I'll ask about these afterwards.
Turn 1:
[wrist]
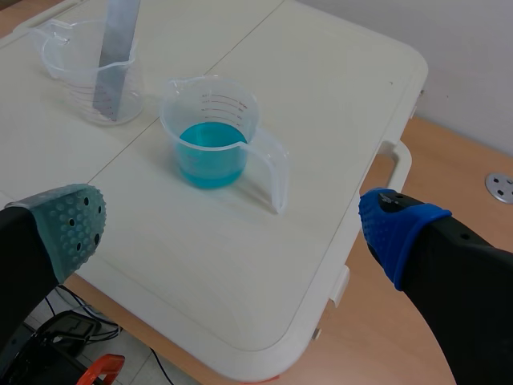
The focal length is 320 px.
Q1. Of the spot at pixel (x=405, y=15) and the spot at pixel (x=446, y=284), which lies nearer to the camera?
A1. The spot at pixel (x=446, y=284).

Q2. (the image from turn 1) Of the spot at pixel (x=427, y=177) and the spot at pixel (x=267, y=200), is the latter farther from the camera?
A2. Nope.

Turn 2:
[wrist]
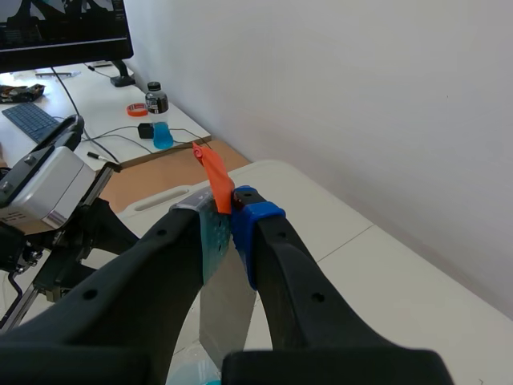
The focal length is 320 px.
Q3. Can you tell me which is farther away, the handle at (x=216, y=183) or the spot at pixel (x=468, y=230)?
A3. The spot at pixel (x=468, y=230).

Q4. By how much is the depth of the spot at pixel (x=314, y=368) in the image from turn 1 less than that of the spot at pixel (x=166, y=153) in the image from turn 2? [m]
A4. 0.649 metres.

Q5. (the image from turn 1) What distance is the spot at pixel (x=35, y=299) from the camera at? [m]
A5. 0.084 metres.

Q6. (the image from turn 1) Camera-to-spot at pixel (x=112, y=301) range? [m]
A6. 0.281 metres.

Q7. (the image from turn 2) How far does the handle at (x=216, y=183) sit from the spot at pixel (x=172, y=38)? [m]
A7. 1.277 metres.

